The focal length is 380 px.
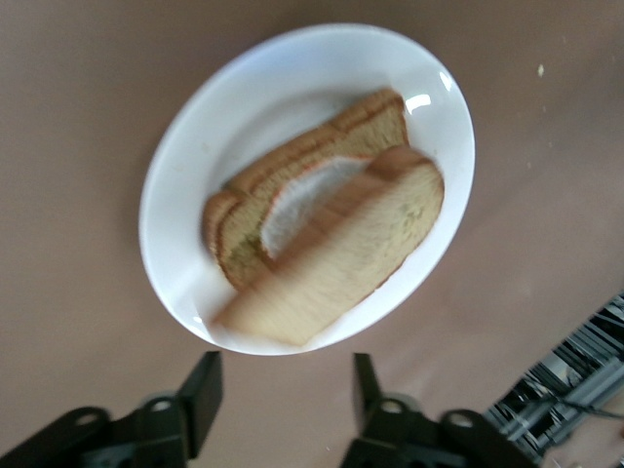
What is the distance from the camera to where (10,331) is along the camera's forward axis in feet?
0.757

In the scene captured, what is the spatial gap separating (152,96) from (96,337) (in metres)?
0.168

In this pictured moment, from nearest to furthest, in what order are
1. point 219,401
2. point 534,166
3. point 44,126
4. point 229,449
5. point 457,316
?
point 219,401, point 44,126, point 534,166, point 229,449, point 457,316

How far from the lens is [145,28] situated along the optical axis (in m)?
0.182

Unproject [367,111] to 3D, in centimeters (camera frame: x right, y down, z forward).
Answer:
(2.9, -6.9, 20.8)

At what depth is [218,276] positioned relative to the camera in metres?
0.227

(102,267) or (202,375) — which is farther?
(102,267)

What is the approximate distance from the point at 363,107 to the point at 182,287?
145 mm

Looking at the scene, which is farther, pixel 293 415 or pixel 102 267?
pixel 293 415

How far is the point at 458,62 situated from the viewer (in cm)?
26.2

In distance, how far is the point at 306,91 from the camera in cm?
20.9

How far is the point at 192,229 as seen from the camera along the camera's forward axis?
8.41 inches

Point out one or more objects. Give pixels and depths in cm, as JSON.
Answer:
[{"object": "plate", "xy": [196, 166], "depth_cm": 20.2}, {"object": "bread slice", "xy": [336, 264], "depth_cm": 20.0}]

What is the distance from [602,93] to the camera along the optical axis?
13.22 inches

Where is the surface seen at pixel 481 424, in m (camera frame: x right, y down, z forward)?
(0.046, 0.053, 0.104)

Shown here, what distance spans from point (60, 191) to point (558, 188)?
42.8 cm

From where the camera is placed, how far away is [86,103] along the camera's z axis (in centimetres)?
18.8

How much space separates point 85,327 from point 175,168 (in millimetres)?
137
